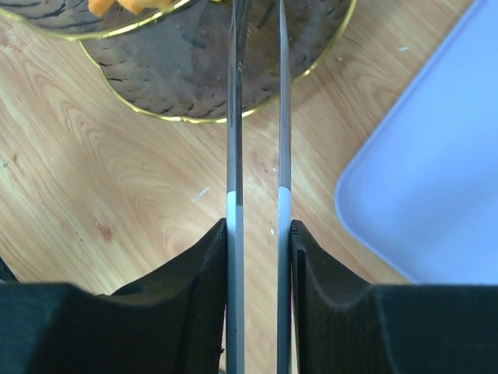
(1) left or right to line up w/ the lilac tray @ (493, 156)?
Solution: right
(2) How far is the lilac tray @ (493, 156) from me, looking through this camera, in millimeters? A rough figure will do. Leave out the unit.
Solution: 236
